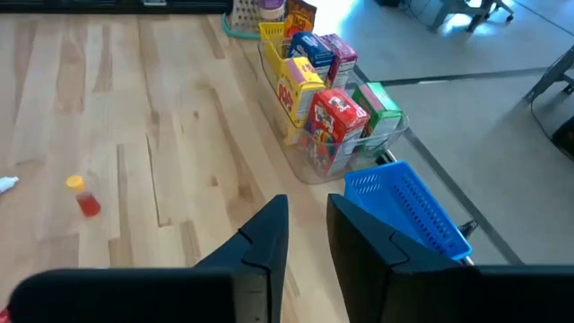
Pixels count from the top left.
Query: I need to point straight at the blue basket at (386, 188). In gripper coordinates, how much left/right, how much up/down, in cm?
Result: To line the gripper up with the blue basket at (386, 188) in its own frame, it should move 15.1 cm right and 15.4 cm down.
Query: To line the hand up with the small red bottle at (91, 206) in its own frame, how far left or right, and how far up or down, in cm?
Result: It's 24.9 cm left and 12.3 cm down in the gripper's frame.
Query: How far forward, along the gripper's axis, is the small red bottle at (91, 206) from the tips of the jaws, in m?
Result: 0.217 m from the fingertips.
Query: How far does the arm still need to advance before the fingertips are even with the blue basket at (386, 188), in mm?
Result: The blue basket at (386, 188) is 329 mm ahead.
